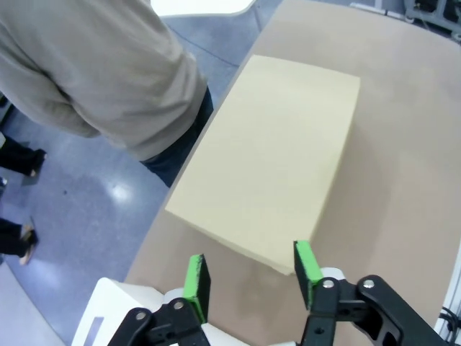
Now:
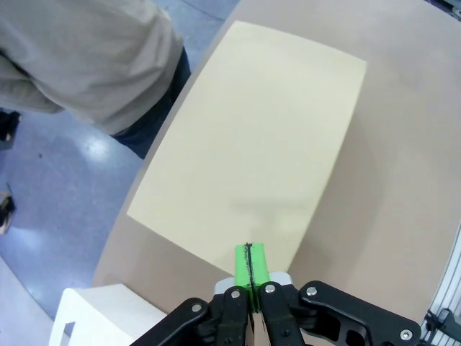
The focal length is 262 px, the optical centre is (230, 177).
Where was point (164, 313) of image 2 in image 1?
hidden
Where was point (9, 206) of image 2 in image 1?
[31, 239]
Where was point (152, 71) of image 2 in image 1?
[179, 104]
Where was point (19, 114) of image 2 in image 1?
[44, 152]
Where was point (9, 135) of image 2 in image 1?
[33, 171]
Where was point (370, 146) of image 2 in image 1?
[373, 154]
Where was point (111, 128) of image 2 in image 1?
[141, 154]
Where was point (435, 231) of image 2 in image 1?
[441, 224]
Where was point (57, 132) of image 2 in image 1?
[83, 170]
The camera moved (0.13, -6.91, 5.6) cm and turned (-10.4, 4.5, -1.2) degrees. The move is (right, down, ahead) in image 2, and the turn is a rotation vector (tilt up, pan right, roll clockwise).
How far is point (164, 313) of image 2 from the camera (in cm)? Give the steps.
Match in image 1: hidden, so can't triangulate
Depth by eye ≈ 40.9 cm
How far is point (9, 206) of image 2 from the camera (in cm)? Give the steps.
Match in image 1: (31, 239)
Lens distortion: too large to triangulate
Depth by eye ≈ 178.2 cm
